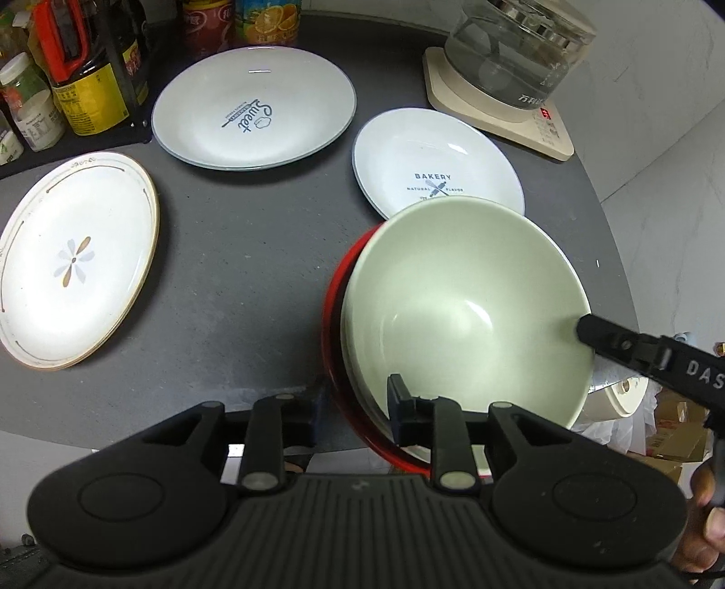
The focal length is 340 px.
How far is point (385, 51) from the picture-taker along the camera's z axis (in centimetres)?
38.0

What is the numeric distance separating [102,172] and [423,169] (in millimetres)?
313

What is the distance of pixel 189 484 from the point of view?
0.175 feet

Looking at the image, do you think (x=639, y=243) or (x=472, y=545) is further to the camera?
(x=639, y=243)

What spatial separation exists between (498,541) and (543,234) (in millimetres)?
181

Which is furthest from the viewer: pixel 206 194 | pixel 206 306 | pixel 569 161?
pixel 569 161

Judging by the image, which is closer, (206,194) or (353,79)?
(206,194)

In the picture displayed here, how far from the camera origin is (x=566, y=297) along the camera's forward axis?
0.180 metres

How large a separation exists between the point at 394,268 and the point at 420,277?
0.022 m

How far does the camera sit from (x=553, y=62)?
253 millimetres

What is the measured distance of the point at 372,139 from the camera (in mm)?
293

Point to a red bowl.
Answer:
(332, 326)

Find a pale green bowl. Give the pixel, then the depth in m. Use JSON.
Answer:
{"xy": [466, 307], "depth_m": 0.217}

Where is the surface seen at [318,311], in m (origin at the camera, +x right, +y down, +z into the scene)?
(-0.032, 0.007, 0.255)

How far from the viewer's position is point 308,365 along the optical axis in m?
0.242

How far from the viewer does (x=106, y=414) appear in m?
0.194

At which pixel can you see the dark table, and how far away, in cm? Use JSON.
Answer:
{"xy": [236, 253], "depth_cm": 25.6}

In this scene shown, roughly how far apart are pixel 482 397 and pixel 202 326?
7.99 inches

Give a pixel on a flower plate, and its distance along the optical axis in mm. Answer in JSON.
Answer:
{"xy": [74, 258], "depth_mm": 216}

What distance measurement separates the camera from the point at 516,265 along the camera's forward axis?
197mm

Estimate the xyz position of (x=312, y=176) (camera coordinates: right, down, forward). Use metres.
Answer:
(-0.044, -0.115, 0.291)
